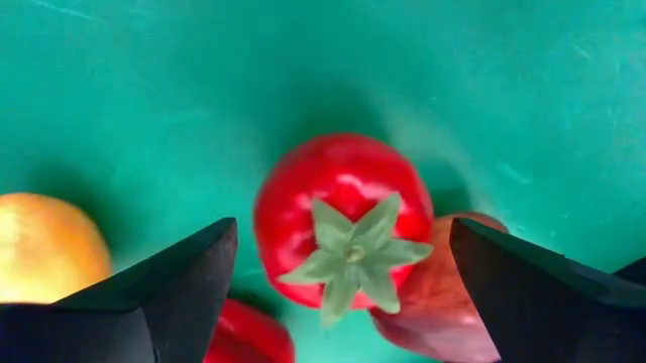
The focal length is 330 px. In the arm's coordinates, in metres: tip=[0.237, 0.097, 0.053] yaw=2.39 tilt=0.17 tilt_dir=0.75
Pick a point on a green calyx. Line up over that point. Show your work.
Green calyx: at (353, 252)
Spot straight below the gripper: (350, 212)
Gap right in the image: about 0.001 m
Gap up in the image: about -0.014 m
Image right, in the arm's axes = (cos(yaw), sin(yaw)) = (cos(2.39), sin(2.39)) = (-0.731, 0.683)
Image up, in the arm's axes = (-sin(yaw), cos(yaw)) = (-0.683, -0.731)
Move = gap right * image right + gap up * image up = 0.001 * (-0.731, 0.683) + (-0.014) * (-0.683, -0.731) = (0.009, 0.011) m
Goal = tip + move = (0.237, 0.097) + (0.009, 0.011) = (0.246, 0.108) m
Length of the move = sqrt(0.009^2 + 0.011^2) = 0.014 m
Lined up to begin with (within 0.02 m)? 0.014 < 0.02, so yes
